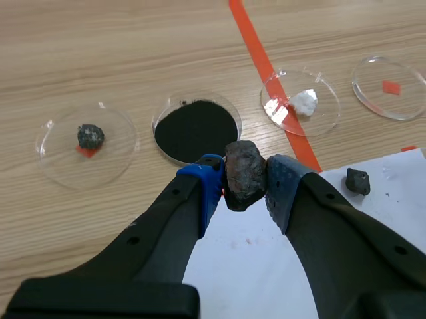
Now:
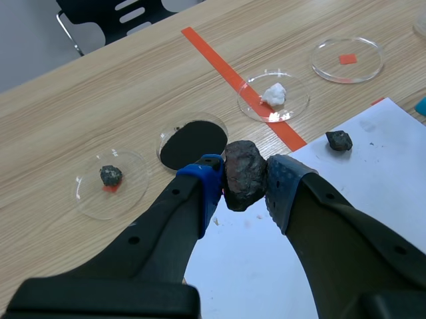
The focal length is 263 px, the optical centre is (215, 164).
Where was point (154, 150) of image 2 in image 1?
[149, 120]
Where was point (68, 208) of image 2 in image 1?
[27, 159]
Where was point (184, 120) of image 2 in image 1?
[193, 95]
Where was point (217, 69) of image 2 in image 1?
[248, 46]
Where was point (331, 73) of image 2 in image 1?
[369, 97]
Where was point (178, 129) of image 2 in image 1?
[184, 103]
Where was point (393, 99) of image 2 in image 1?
[423, 152]
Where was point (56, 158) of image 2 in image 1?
[26, 89]
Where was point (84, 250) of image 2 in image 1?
[35, 218]
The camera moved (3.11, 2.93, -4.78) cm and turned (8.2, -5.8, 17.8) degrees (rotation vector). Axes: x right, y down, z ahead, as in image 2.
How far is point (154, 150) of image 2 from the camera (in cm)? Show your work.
In image 1: (149, 120)
Lens distortion: small
With the camera's turn undone = (149, 120) rotated by (-8.2, 5.8, -17.8) degrees = (173, 175)
Shift in y = 175 - 150 = 25 px
Pixels from centre = 175 - 164 = 11 px
Depth = (focal length · move down - pixels from centre · move ahead) / shift = (263 · 2.93 - 11 · (-4.78)) / 25 = (770.59 - (-52.58)) / 25 = 823.17 / 25 = 32.9 cm
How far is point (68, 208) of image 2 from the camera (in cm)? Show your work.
In image 1: (27, 159)
Lens distortion: small
With the camera's turn undone = (27, 159) rotated by (-8.2, 5.8, -17.8) degrees = (73, 247)
Shift in y = 247 - 208 = 39 px
Pixels from centre = 247 - 164 = 83 px
Depth = (focal length · move down - pixels from centre · move ahead) / shift = (263 · 2.93 - 83 · (-4.78)) / 39 = (770.59 - (-396.74)) / 39 = 1167.33 / 39 = 29.9 cm
